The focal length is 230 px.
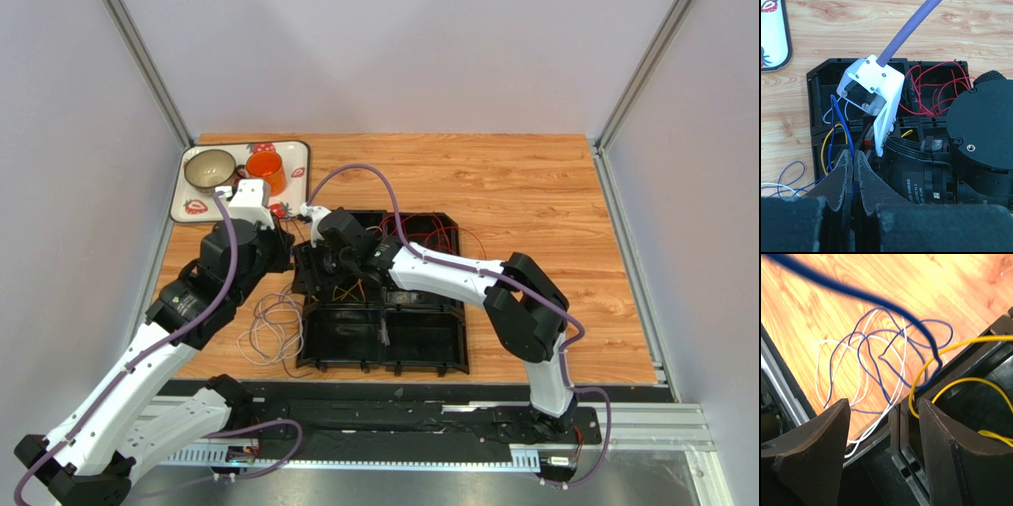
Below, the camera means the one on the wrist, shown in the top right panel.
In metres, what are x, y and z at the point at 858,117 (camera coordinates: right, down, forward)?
(-0.056, -0.016, 0.437)

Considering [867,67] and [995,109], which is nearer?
[995,109]

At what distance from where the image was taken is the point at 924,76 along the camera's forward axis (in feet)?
1.559

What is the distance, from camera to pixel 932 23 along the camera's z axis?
585 millimetres

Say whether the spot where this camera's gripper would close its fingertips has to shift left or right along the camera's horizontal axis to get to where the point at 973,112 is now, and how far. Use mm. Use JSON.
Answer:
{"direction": "right", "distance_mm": 70}

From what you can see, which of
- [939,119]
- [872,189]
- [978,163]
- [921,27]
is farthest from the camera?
[921,27]

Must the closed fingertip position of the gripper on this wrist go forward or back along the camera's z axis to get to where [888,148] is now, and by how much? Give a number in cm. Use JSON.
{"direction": "forward", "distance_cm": 5.9}

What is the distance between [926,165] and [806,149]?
0.261 meters

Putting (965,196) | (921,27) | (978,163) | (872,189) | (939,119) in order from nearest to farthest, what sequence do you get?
1. (872,189)
2. (978,163)
3. (965,196)
4. (939,119)
5. (921,27)

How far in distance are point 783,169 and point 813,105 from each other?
121 millimetres

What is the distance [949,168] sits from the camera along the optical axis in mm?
188

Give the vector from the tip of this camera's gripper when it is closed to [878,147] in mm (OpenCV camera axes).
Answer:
(14, -1, 50)

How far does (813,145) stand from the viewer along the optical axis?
14.30 inches

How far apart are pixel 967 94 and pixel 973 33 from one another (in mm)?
551

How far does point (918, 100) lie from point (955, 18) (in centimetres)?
34.9

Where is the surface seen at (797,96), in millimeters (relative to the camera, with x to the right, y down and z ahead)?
(-170, -56, 411)

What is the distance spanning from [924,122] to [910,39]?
24.7cm

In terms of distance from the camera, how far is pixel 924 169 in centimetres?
19.6

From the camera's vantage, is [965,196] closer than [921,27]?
Yes

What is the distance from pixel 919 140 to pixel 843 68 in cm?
17.9

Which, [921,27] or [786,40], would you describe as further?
[921,27]

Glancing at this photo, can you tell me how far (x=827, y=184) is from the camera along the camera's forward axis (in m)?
0.086

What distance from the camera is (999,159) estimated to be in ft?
0.401

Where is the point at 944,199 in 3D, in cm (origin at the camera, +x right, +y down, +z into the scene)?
(4.5, 5.9, 19.0)

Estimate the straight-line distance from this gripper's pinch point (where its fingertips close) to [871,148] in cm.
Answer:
5.1

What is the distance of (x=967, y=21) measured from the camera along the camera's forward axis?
0.629 metres

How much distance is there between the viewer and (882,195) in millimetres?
79
